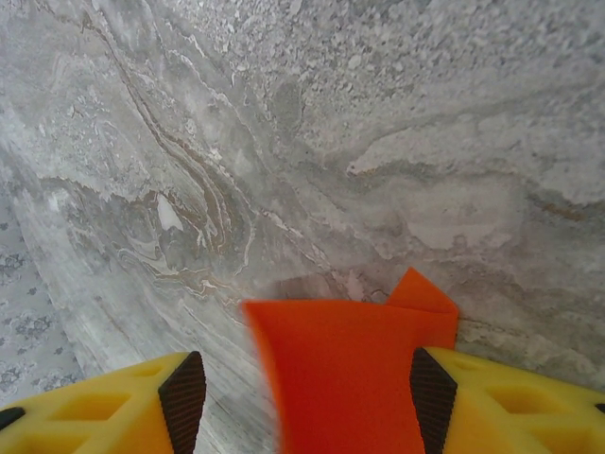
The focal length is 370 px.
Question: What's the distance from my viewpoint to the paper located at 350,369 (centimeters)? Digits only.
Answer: 10.8

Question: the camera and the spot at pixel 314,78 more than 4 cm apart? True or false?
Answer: True.

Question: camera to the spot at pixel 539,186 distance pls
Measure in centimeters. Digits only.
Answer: 6.3

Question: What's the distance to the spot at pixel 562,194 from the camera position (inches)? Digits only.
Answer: 2.4

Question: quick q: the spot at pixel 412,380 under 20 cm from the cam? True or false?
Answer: True.

